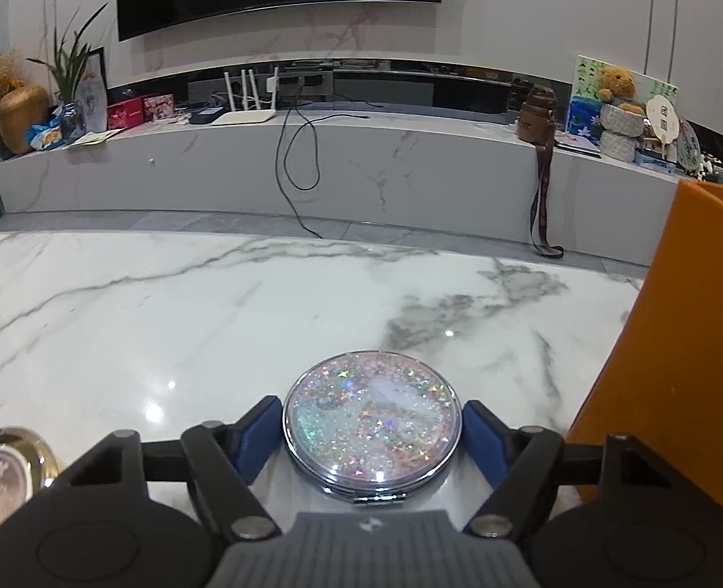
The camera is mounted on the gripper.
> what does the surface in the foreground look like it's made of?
it looks like polished white marble with grey veins.
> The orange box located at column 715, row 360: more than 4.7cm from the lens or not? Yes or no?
yes
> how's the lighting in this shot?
bright, with some glare
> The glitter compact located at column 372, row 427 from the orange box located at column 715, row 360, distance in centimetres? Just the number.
10.3
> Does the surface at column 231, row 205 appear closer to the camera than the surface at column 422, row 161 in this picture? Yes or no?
no
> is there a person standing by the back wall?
no, nobody is standing there.
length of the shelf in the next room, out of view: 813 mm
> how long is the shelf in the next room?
the shelf in the next room is 813 mm long.
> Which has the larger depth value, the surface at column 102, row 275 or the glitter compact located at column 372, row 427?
surface at column 102, row 275
